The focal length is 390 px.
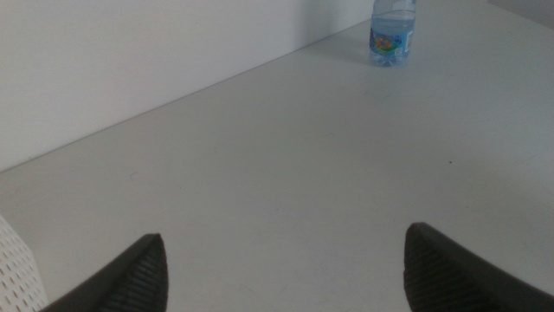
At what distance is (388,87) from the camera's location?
60.7 centimetres

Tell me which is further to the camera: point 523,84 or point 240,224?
point 523,84

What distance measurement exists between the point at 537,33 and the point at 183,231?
0.656m

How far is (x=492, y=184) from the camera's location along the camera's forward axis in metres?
0.461

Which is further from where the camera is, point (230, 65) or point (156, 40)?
point (230, 65)

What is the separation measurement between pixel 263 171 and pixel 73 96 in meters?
0.292

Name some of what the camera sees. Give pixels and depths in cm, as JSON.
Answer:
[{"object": "dustbin", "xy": [17, 269], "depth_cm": 39.5}, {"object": "bottle", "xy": [391, 33], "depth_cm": 60.0}]

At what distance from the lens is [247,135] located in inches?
22.44

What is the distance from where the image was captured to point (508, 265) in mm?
390

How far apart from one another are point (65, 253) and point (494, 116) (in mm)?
576

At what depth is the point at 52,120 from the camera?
0.562m

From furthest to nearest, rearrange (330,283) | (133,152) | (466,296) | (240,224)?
(133,152)
(240,224)
(330,283)
(466,296)

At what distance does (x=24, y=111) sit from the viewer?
21.04 inches

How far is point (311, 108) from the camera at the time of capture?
0.595m

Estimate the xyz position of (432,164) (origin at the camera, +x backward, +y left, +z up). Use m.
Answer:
(-0.492, -0.189, -0.008)

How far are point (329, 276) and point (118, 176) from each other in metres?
0.323

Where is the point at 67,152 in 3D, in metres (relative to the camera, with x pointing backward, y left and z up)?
(-0.592, 0.322, 0.008)

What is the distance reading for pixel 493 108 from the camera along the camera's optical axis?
0.548 metres
